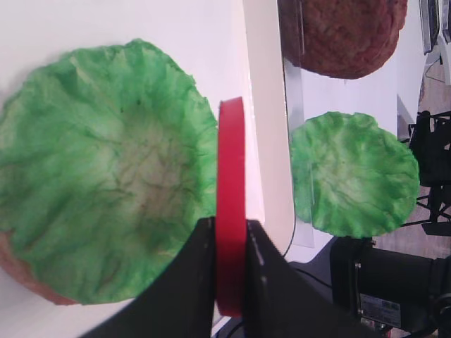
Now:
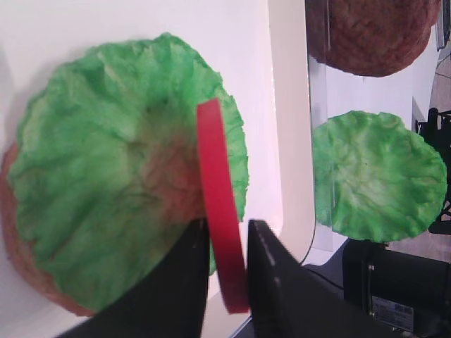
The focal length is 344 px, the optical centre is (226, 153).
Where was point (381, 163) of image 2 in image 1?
[358, 161]
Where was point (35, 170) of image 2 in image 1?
[11, 165]
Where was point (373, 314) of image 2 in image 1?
[361, 311]
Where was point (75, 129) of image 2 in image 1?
[49, 128]
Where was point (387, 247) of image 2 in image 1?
[374, 245]
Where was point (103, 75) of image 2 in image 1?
[75, 78]
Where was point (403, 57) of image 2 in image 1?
[372, 59]
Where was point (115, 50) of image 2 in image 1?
[88, 55]
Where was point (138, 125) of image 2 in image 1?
[112, 125]
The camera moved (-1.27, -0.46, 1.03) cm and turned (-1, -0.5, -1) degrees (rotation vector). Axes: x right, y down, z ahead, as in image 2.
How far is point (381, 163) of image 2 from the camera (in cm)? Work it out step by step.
In image 1: (358, 161)
Lens distortion: small
Corrected for the turn = (358, 161) rotated by (1, 0.5, 1) degrees = (361, 157)
Shift in x = 361 - 381 = -20 px
Pixels from centre = 361 - 226 = 135 px
Depth = (focal length * move right - pixels from centre * move ahead) / shift = (344 * (-1.27) - 135 * 1.03) / (-20) = (-436.88 - 139.05) / (-20) = -575.93 / (-20) = 28.8 cm
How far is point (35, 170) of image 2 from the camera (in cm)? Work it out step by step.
In image 1: (11, 165)
Lens distortion: small
Corrected for the turn = (11, 165) rotated by (1, 0.5, 1) degrees = (15, 155)
Shift in x = 15 - 35 = -20 px
Pixels from centre = 15 - 226 = -211 px
Depth = (focal length * move right - pixels from centre * move ahead) / shift = (344 * (-1.27) - (-211) * 1.03) / (-20) = (-436.88 - (-217.33)) / (-20) = -219.55 / (-20) = 11.0 cm
